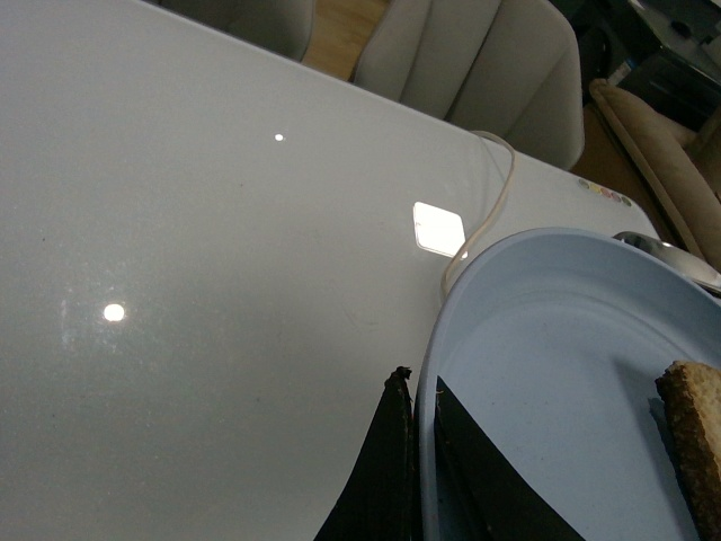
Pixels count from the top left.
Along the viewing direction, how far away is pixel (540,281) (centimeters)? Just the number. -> 15.2
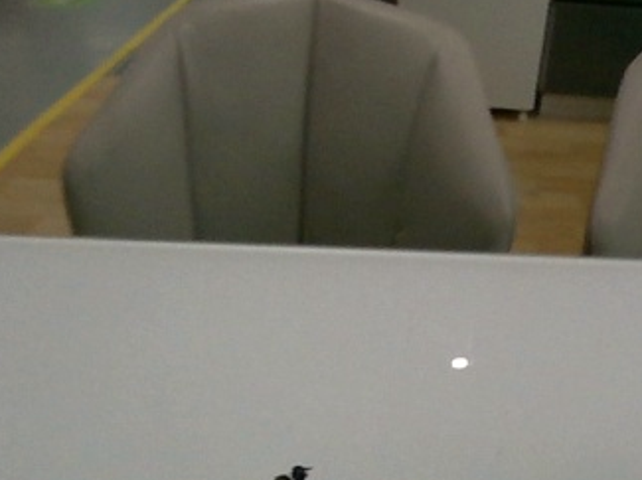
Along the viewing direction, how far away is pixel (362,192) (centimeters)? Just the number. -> 90.3
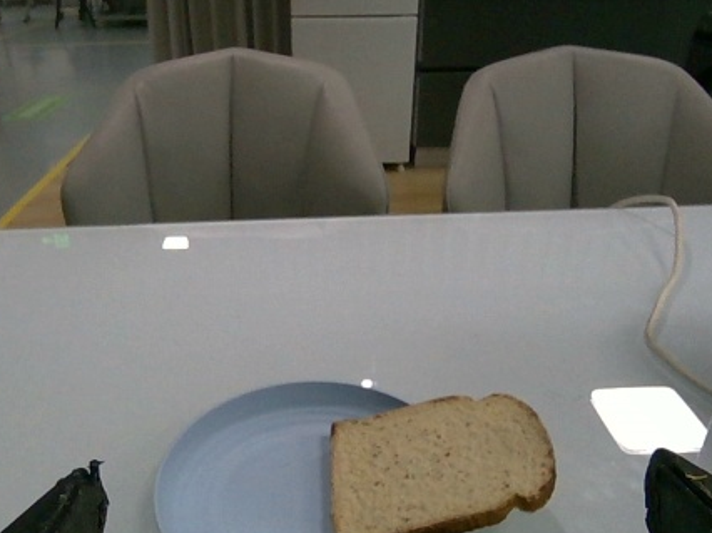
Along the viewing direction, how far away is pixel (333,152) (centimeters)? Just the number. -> 97.4
